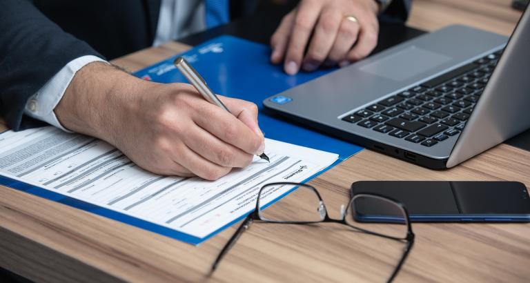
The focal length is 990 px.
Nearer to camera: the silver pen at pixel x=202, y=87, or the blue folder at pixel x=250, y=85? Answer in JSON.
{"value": "silver pen"}
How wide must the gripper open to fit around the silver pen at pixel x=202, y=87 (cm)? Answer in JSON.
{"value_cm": 0.9}
